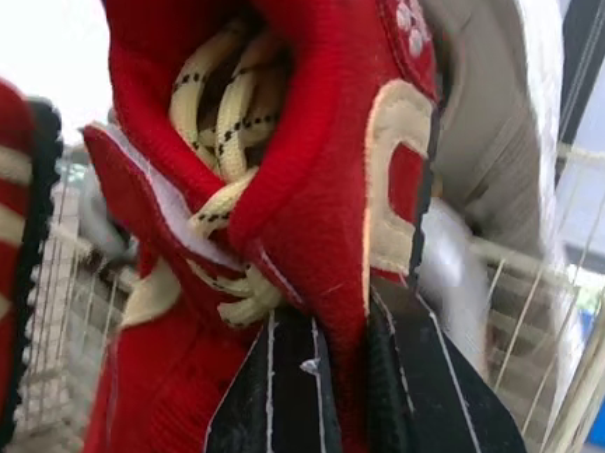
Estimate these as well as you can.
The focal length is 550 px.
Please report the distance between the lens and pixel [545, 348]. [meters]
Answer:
0.198
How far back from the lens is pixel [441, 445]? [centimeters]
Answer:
6.0
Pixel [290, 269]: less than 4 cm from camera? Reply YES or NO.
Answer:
NO
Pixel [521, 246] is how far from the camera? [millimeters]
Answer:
198
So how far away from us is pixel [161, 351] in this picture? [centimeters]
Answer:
10.8
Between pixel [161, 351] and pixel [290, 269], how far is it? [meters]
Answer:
0.044
